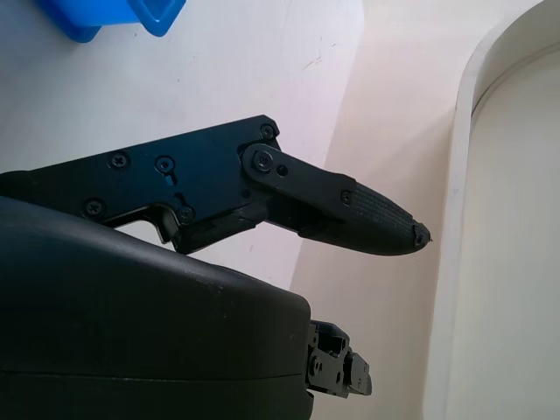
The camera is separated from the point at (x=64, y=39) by twenty centimetres.
